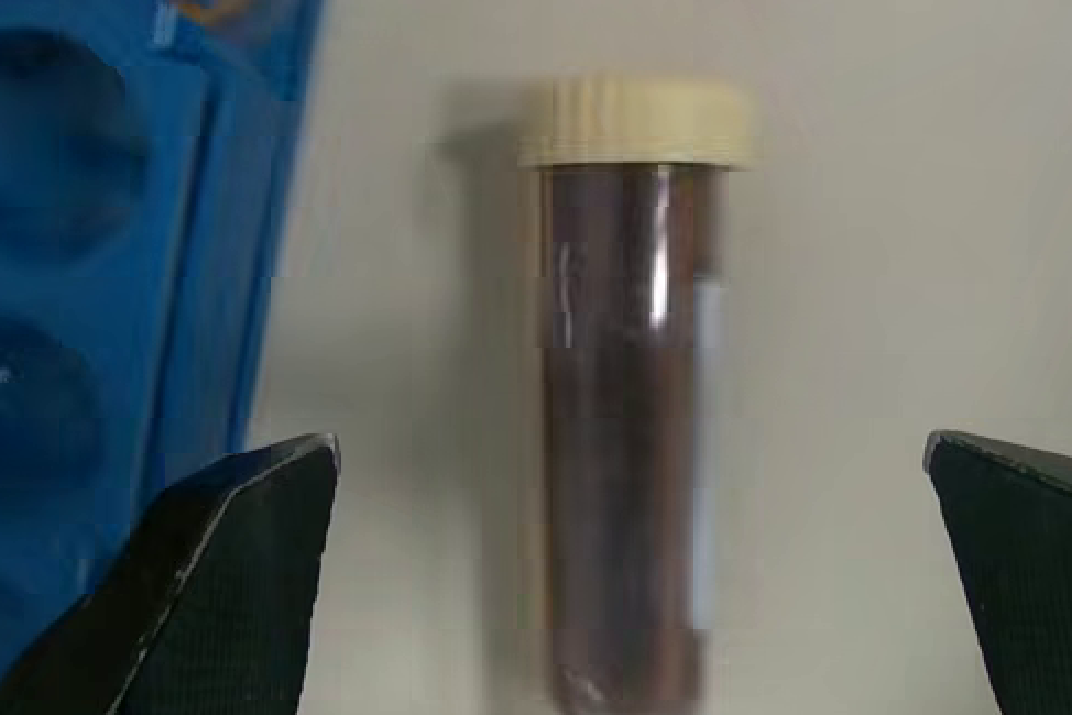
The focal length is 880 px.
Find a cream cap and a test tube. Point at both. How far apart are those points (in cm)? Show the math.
Cream cap: at (604, 117), depth ~ 12.7 cm
Test tube: at (628, 157), depth ~ 12.8 cm
Difference in the image plane ~ 0.7 cm
Depth difference = 12.8 - 12.7 = 0.1 cm
Straight-line distance = sqrt(difference in the image plane**2 + depth difference**2) = sqrt(0.7**2 + 0.1**2) = 0.7 cm
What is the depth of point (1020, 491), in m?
0.082
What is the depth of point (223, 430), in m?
0.141
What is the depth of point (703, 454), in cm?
15.7
